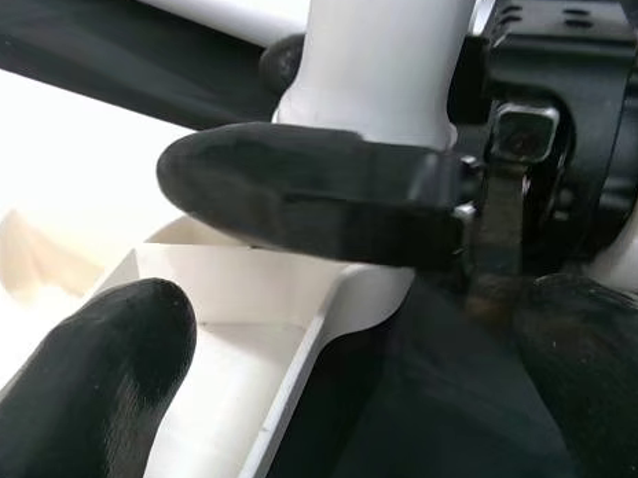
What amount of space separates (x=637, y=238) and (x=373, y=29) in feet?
0.227

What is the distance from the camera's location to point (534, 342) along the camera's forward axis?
0.298ft

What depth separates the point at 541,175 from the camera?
4.59 inches

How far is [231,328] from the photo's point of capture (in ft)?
0.601

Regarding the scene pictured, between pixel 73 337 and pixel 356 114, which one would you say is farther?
pixel 356 114

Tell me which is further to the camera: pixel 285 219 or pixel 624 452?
pixel 285 219

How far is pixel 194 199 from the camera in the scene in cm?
12.0

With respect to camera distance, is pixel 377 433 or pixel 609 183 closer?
pixel 609 183

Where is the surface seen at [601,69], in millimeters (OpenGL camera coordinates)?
(53, 32, -107)

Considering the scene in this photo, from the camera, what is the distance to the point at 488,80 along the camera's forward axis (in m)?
0.118

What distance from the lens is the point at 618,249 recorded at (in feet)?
0.367

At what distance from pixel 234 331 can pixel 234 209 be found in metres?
0.077

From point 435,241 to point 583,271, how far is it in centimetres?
4.1

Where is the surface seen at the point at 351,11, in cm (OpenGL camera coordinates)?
(0.7, 5.0, -12.6)

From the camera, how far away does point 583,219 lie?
0.367 feet

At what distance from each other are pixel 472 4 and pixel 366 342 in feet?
0.402

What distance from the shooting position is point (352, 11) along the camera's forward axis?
12.6 centimetres

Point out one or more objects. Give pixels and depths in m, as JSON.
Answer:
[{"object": "leg", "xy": [385, 32], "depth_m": 0.125}]
